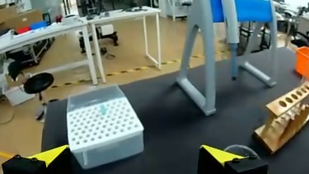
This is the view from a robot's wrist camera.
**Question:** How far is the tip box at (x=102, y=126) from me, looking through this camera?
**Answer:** 30.1 centimeters.

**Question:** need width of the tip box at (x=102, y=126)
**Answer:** 13.3 centimeters.

